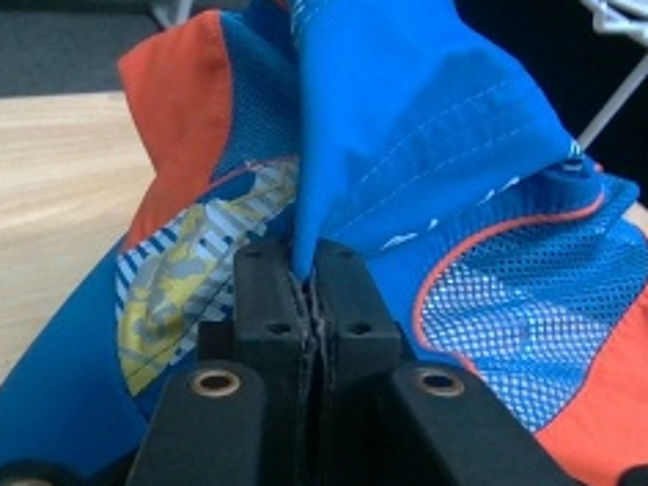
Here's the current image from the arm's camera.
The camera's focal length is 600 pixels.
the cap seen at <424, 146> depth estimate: 146 millimeters.
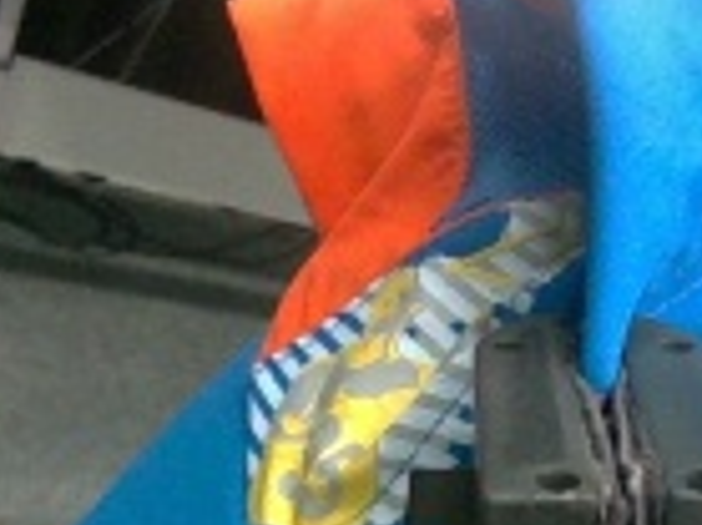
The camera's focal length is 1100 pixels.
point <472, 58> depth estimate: 161 millimeters.
